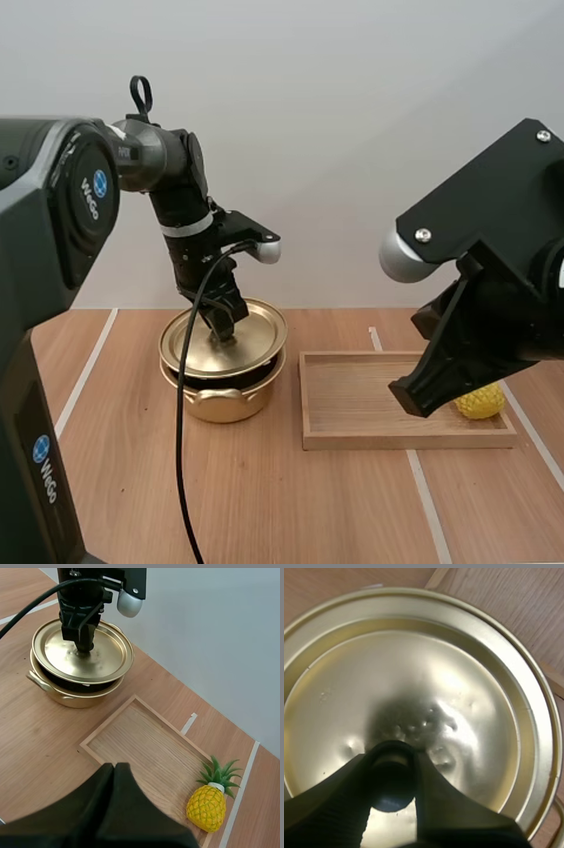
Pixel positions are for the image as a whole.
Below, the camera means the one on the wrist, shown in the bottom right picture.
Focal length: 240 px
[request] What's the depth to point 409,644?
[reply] 12.6 cm.
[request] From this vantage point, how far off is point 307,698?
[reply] 13.1 cm.
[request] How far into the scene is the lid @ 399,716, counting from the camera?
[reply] 13.3 cm.
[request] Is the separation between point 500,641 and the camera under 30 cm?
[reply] Yes.
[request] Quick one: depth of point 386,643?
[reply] 12.6 cm.
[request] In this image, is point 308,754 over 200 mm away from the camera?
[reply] No.
